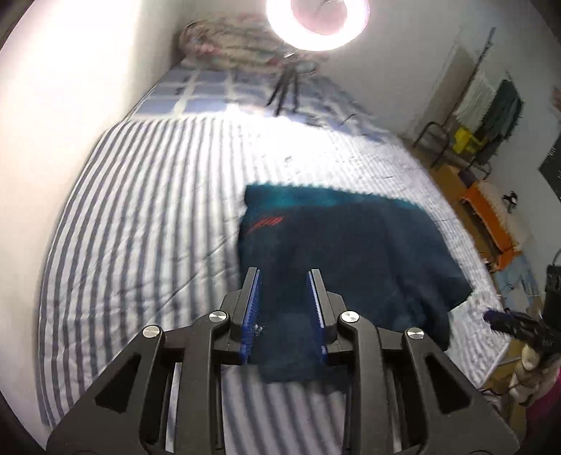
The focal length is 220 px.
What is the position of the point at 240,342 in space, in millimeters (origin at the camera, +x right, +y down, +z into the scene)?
(-14, 41, 69)

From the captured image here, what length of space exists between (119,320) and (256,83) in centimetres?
86.9

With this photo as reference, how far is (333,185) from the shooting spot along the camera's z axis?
412mm

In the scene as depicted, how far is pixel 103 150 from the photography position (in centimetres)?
30.0

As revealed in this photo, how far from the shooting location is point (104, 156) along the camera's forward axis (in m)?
0.293

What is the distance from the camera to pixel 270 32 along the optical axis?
0.680 meters

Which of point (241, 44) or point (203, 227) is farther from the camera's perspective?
point (241, 44)

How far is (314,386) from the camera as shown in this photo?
7.40 inches

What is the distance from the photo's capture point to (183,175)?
0.318m

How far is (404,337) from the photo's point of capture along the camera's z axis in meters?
0.062

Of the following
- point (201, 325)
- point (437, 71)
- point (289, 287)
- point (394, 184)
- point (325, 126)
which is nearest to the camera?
point (201, 325)

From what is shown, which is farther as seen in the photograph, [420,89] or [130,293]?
[420,89]

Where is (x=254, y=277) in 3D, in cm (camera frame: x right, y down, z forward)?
(-1.3, 2.5, 10.8)

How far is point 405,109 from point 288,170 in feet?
6.551

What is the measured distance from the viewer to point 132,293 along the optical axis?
0.194 metres

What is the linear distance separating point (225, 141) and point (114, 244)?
0.283 metres

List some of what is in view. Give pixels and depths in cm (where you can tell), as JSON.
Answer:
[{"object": "striped bed", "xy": [138, 207], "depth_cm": 25.8}, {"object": "dark blue garment", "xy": [346, 251]}, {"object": "ring light", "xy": [317, 19]}]

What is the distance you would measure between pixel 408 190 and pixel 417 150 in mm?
1687
